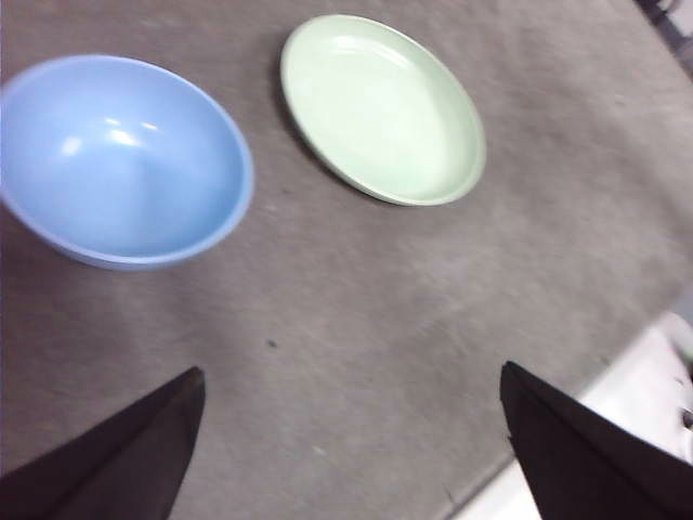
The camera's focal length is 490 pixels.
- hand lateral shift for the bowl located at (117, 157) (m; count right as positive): -0.156
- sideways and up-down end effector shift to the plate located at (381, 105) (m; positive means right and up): (+0.024, +0.046)
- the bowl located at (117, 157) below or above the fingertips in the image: above
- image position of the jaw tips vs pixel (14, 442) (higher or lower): higher
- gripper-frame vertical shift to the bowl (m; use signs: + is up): +0.021
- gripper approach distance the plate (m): 0.381
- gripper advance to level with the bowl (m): 0.221
